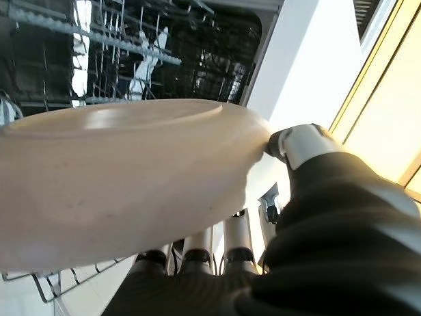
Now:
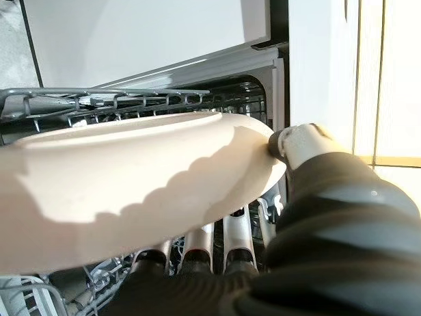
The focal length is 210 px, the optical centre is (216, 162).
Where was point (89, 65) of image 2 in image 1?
out of view
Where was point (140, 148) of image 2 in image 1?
moved
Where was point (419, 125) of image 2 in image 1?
[383, 141]
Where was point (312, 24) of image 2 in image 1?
out of view
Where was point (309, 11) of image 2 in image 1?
out of view
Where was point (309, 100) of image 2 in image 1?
[283, 49]
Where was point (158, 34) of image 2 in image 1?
out of view
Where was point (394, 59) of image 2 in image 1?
[393, 75]
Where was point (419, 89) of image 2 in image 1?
[398, 110]
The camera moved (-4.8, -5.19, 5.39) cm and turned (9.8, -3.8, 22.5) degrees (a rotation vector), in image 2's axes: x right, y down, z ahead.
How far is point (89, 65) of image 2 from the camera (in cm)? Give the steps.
Match in image 1: out of view, so can't triangulate
Depth by eye ≈ 45.1 cm
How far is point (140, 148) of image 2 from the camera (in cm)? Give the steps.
Match in image 1: it moved, so can't triangulate
Depth by eye ≈ 8.8 cm
